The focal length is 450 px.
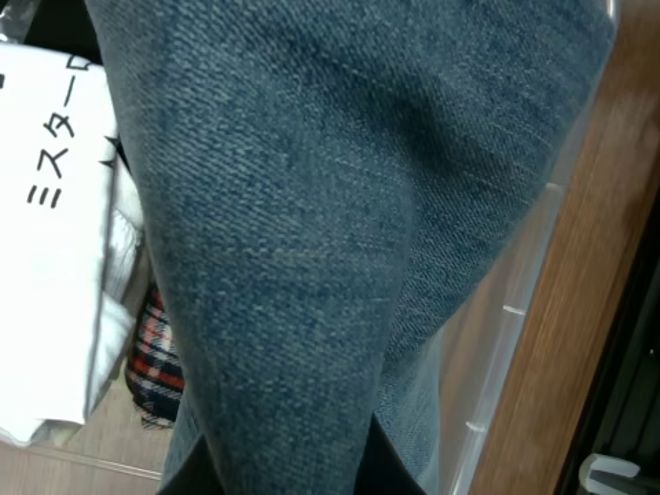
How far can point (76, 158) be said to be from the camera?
0.631 ft

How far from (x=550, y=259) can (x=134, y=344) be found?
0.281 m

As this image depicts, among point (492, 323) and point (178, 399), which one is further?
point (492, 323)

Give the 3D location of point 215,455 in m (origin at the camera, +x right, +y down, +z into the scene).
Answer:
(-0.016, 0.029, 0.061)

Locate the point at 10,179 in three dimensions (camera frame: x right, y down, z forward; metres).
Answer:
(-0.139, -0.030, 0.184)

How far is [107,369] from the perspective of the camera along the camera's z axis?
0.704 feet

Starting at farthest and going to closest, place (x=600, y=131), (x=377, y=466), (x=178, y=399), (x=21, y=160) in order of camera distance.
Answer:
(x=600, y=131), (x=178, y=399), (x=21, y=160), (x=377, y=466)

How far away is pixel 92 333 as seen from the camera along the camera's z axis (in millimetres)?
204

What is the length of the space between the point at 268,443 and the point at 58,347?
18.0 cm

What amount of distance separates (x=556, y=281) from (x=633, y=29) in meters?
0.176

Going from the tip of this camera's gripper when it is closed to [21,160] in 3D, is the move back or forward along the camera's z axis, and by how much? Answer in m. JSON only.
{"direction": "forward", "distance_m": 0.090}

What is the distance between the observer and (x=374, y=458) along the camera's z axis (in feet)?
0.208

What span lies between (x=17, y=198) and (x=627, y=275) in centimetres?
38.3

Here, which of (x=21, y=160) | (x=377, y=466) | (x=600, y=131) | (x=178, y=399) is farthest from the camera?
(x=600, y=131)

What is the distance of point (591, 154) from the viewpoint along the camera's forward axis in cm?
31.9

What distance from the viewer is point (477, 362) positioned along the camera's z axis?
322mm

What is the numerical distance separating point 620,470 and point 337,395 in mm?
364

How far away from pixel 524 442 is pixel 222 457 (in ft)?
1.115

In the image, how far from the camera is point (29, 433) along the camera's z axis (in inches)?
7.82

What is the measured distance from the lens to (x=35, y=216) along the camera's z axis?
0.617ft

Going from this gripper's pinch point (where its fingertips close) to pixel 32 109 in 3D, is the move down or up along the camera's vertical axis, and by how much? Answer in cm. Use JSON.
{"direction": "up", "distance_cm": 9.5}

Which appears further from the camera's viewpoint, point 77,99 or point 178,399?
point 178,399

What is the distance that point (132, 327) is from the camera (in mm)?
229

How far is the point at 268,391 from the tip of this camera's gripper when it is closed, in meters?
0.036

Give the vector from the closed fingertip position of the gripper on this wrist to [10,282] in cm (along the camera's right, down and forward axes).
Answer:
(-13.5, -1.8, 9.3)

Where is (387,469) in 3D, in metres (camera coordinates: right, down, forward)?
(0.008, 0.030, 0.061)

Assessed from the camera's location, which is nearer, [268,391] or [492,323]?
[268,391]
